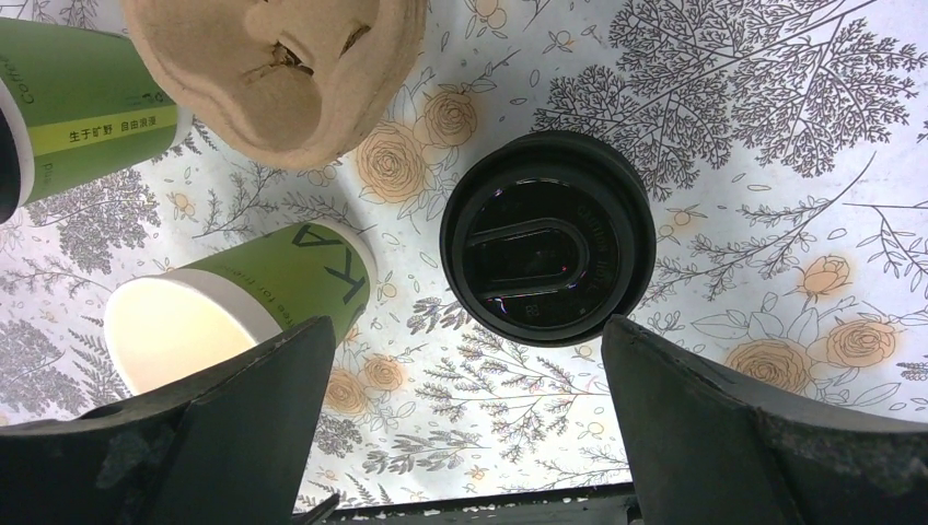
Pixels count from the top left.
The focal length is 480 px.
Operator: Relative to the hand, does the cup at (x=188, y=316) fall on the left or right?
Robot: left
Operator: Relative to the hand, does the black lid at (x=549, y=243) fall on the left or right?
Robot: right
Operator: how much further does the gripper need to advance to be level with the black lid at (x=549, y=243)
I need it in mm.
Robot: 45 millimetres
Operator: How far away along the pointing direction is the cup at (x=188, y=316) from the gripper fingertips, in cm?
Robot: 2.0 centimetres
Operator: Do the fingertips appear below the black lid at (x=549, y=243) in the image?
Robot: yes
